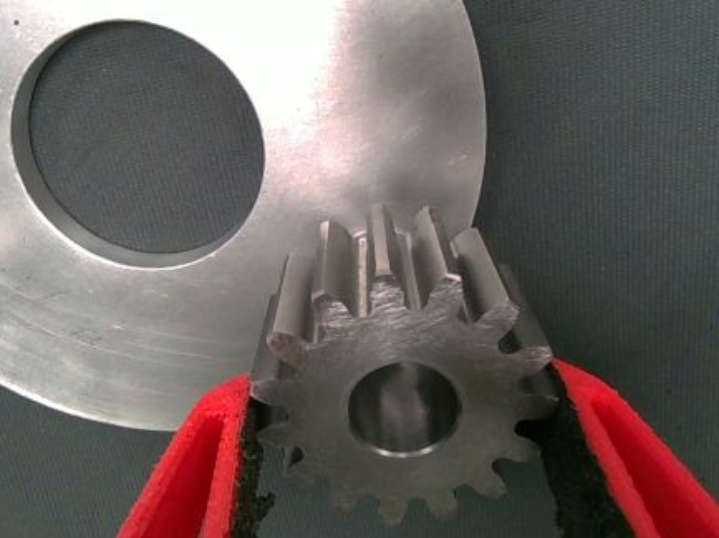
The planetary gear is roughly 37 millimeters across.
